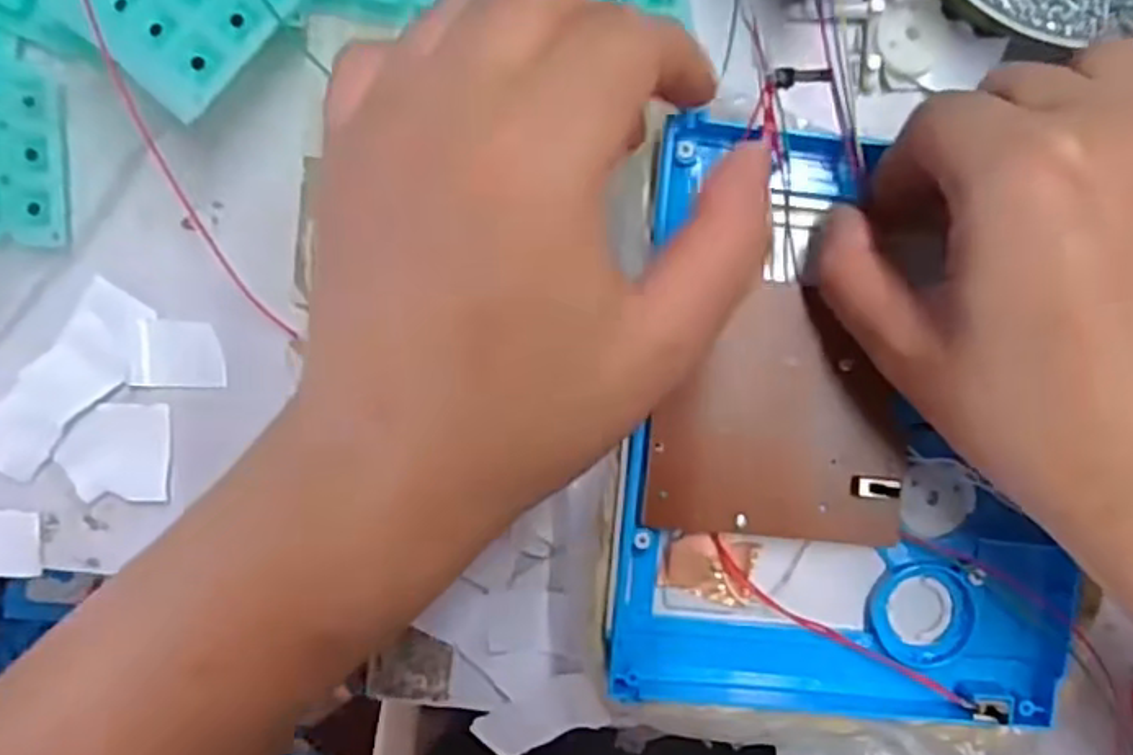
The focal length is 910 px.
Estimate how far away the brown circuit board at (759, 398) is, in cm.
26.0
